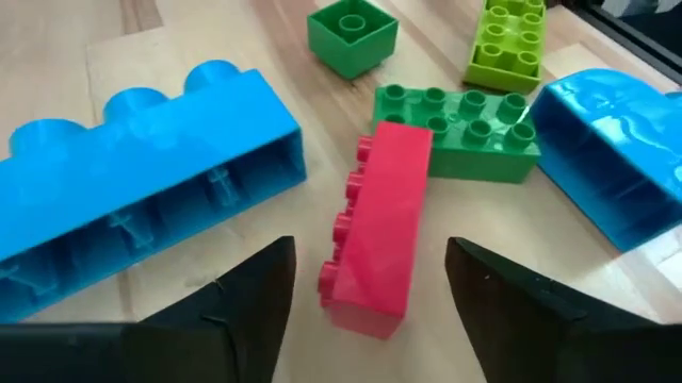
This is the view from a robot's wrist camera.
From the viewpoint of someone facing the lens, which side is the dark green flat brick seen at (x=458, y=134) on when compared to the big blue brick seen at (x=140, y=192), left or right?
left
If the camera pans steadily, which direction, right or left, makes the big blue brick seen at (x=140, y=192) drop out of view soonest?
right
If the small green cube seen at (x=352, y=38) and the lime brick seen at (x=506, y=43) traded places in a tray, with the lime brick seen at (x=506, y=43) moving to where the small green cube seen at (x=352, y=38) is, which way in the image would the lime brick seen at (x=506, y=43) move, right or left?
left
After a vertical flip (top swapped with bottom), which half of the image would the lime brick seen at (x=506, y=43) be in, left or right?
right
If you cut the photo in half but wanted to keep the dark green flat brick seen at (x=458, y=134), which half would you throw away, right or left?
left
